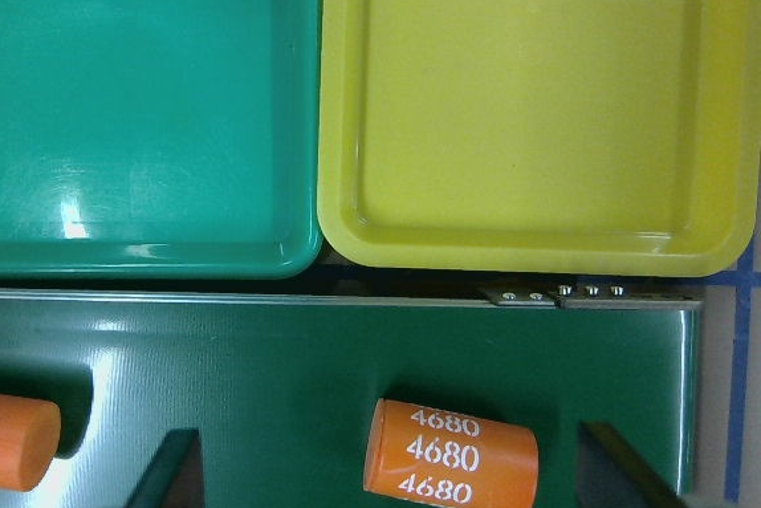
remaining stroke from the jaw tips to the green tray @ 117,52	25 centimeters.
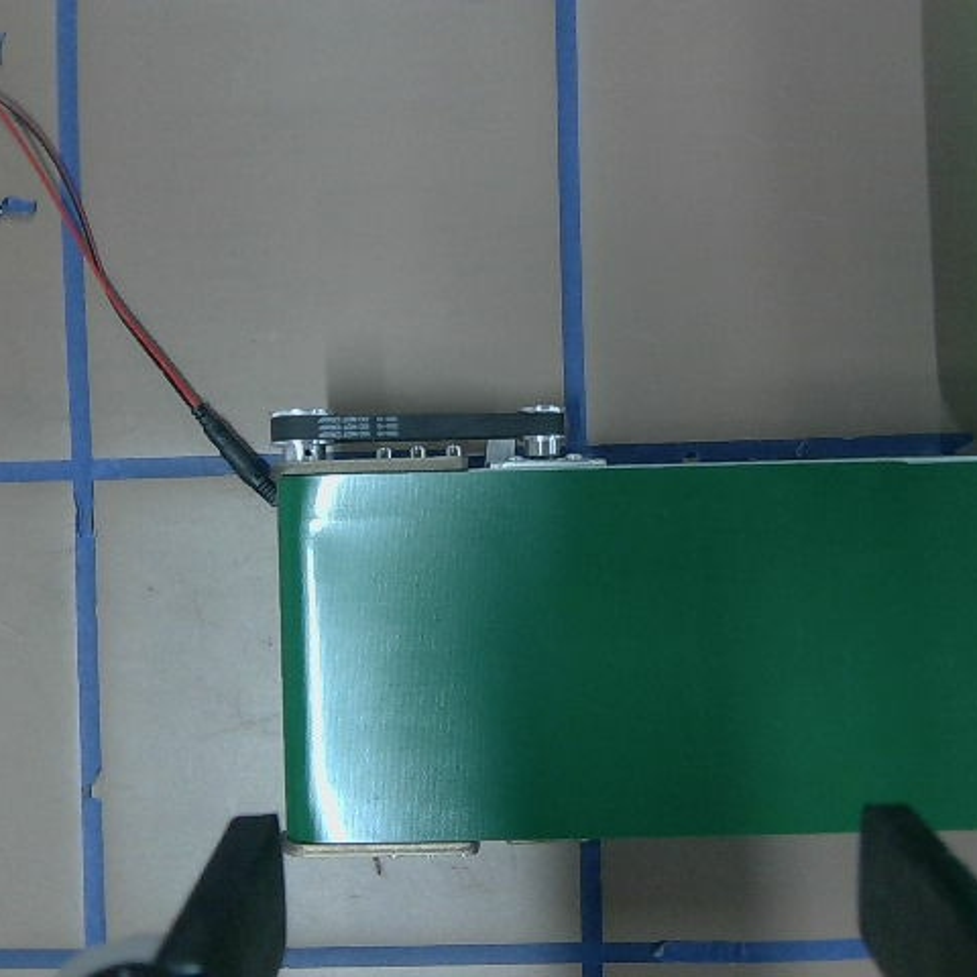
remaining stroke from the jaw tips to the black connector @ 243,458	29 centimeters.
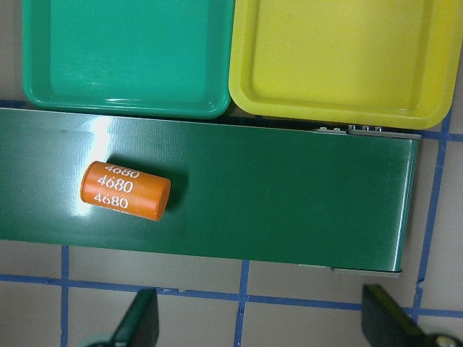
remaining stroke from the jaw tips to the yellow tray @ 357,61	28 centimeters.
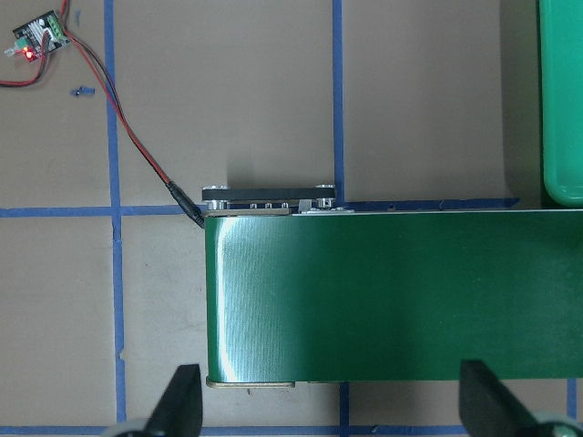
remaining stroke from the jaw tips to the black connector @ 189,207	29 centimeters.
